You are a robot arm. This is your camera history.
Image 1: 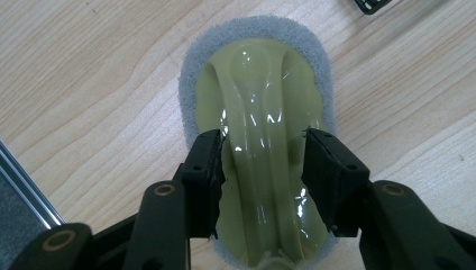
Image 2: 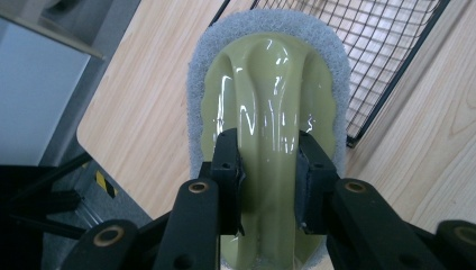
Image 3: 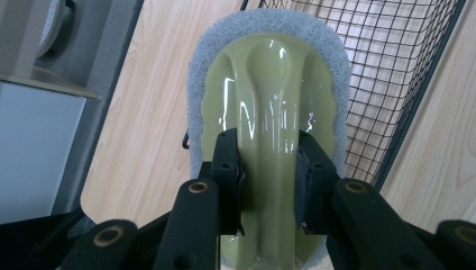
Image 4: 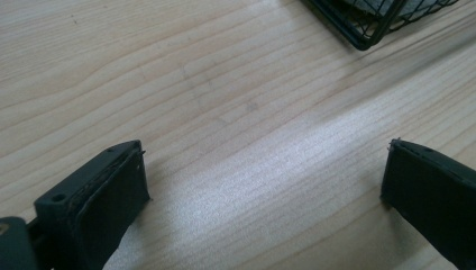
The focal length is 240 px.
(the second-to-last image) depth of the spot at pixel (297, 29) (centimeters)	9.9
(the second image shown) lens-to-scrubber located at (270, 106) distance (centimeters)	8.5
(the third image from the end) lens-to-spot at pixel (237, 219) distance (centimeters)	8.0
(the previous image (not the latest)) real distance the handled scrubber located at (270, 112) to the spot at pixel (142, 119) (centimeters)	34.7
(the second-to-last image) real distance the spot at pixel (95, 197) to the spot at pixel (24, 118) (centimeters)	103.4
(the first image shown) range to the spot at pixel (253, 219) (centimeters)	9.8
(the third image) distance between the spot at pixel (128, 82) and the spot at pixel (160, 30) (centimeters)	10.2
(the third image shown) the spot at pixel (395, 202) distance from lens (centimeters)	23.4
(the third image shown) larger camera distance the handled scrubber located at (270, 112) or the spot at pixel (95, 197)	spot at pixel (95, 197)
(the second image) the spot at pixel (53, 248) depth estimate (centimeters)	141.4
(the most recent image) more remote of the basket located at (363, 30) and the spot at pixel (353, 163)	basket located at (363, 30)
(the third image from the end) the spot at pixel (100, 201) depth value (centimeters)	131.7
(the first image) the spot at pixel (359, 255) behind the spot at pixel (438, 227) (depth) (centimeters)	9.1
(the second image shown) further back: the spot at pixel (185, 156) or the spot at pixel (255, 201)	spot at pixel (185, 156)
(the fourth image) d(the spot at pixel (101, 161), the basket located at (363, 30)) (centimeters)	13.6
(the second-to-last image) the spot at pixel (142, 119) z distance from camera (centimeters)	38.9
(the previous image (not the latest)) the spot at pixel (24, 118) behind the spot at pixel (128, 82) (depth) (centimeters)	71.8
